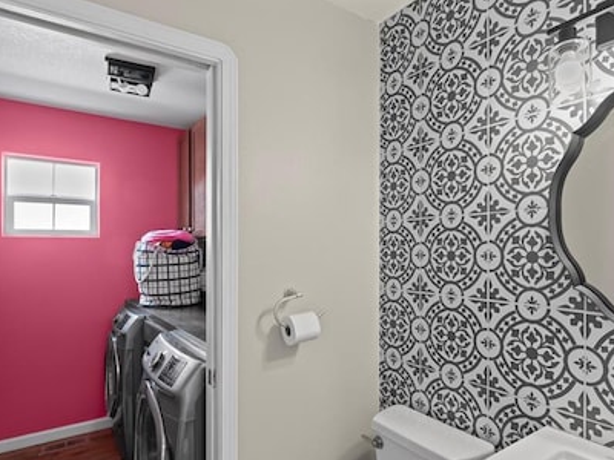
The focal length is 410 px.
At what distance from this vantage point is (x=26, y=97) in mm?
3076

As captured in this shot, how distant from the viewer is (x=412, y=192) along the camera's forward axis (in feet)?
5.42

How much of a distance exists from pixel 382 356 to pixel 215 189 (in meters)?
1.00

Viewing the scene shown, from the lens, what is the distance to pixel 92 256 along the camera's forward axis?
132 inches

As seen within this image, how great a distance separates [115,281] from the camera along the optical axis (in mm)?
3424

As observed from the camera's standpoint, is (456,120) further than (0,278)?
No

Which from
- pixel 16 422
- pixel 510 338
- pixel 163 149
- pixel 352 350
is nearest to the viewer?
pixel 510 338

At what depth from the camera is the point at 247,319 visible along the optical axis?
147 centimetres

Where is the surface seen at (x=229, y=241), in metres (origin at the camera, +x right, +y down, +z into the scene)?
(-0.26, 0.04, 1.42)

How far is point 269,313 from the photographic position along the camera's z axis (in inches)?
59.4

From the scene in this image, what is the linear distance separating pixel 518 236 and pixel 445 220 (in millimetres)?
288

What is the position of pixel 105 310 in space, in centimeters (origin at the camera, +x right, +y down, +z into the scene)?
(-158, 65, 336)

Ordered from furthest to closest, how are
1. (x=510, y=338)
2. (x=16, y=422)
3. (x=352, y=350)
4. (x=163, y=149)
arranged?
(x=163, y=149), (x=16, y=422), (x=352, y=350), (x=510, y=338)

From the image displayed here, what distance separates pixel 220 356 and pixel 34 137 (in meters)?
2.68

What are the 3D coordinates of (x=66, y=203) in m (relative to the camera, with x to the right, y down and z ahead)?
(-1.83, -0.19, 3.34)

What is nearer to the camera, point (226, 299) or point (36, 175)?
point (226, 299)

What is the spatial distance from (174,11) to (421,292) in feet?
4.22

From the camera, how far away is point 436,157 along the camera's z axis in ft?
5.06

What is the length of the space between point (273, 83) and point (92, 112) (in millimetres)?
2402

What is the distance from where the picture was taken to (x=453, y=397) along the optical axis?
4.70 feet

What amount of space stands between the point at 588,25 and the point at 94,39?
1.40 metres

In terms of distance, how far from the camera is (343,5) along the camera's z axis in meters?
1.74

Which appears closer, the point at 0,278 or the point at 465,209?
the point at 465,209
